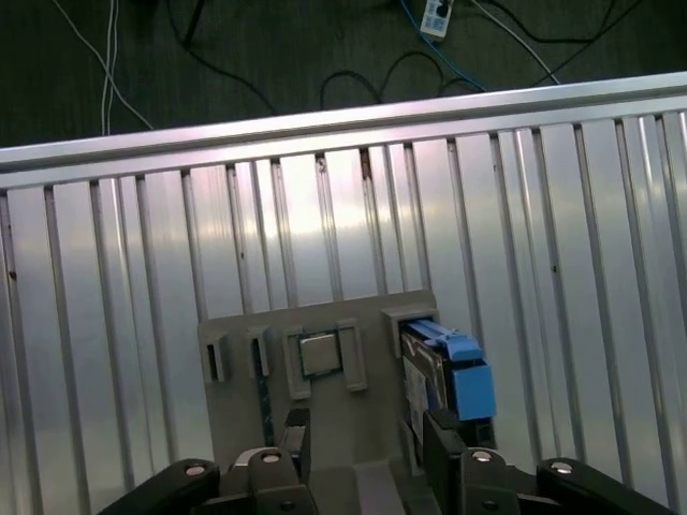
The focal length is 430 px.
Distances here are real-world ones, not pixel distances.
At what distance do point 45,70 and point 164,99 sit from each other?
357mm

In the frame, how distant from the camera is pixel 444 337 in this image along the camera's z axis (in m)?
0.235

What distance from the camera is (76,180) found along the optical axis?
1.222 feet

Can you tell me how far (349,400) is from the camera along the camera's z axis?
0.366 metres

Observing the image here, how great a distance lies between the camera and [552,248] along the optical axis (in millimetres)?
391

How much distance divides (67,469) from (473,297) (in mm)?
386

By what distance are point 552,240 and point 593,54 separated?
122.6cm

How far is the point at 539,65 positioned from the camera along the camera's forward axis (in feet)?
4.172

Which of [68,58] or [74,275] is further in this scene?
[68,58]

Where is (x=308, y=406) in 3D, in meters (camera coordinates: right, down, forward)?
(-0.027, 0.122, 0.361)

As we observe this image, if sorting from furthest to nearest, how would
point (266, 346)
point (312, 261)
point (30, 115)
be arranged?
point (30, 115)
point (312, 261)
point (266, 346)

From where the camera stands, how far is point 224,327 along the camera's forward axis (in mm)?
365

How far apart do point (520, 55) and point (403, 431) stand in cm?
128.1

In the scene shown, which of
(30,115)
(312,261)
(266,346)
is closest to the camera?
(266,346)

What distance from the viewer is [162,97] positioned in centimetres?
121.9

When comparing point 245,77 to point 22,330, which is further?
point 245,77

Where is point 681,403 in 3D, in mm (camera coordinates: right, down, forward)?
(311, 130, 386)

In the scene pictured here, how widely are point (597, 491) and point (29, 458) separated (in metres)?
0.437

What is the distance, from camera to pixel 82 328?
0.368 metres

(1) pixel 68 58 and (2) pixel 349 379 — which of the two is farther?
(1) pixel 68 58

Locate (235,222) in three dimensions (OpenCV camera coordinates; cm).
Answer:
(-9.5, -3.6, 38.4)

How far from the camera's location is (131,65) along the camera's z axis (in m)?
1.219

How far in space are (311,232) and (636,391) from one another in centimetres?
32.8
